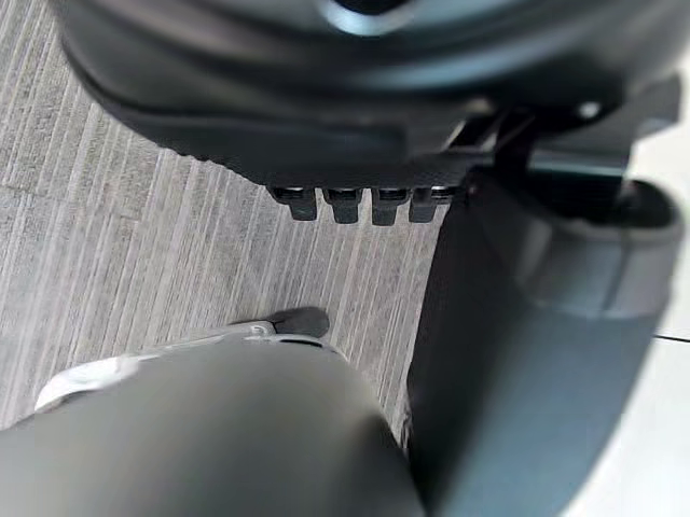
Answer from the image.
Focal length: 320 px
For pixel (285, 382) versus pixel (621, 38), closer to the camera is pixel (621, 38).
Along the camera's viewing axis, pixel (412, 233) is 68.6 centimeters out.
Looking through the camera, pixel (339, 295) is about 64.3 centimeters away.
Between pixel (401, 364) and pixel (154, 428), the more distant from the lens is pixel (401, 364).
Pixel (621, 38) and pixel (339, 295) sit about 61.3 centimeters from each other.
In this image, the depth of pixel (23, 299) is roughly 49.3 centimeters.
